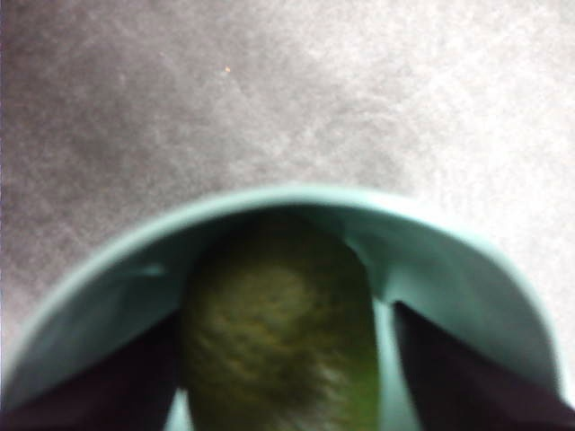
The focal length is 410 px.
Prompt: tool tip to the avocado, distance please
Use mm.
Response: 40 mm

